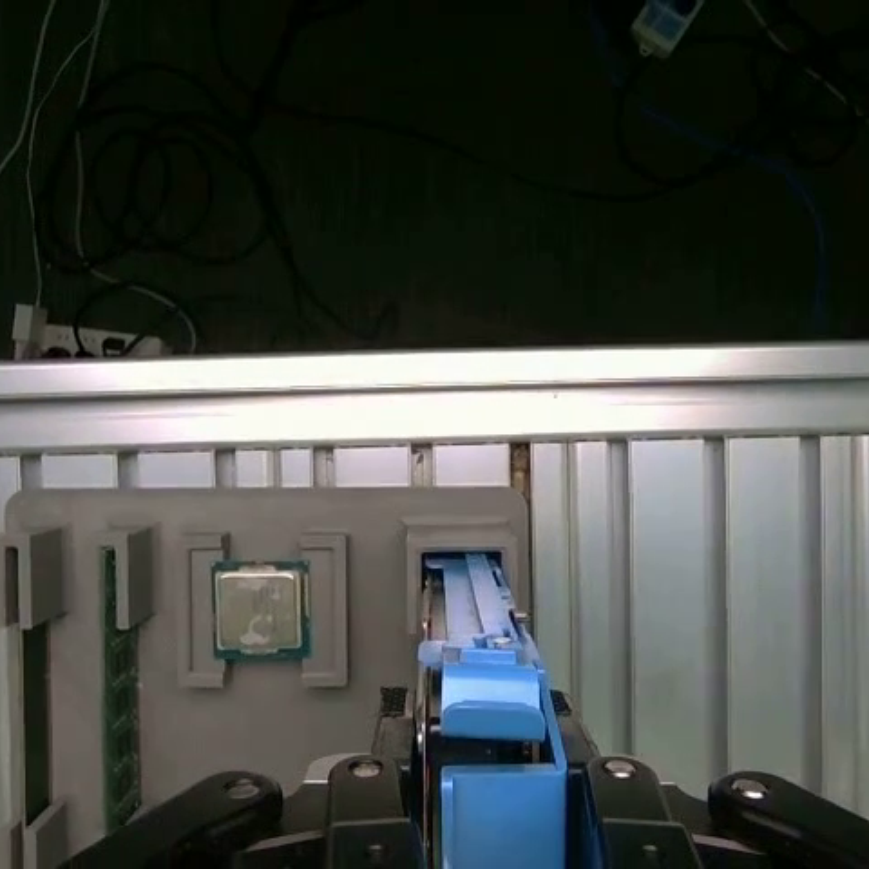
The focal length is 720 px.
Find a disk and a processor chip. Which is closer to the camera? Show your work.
Disk: pixel (495, 697), depth ≈ 12.8 cm
Processor chip: pixel (257, 609), depth ≈ 27.1 cm
Compare the depths: 12.8 < 27.1
Answer: disk
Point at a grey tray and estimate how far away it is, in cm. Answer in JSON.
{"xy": [366, 515], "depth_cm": 28.4}
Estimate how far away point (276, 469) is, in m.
0.29
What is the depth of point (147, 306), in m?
1.12
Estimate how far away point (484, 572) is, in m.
0.22
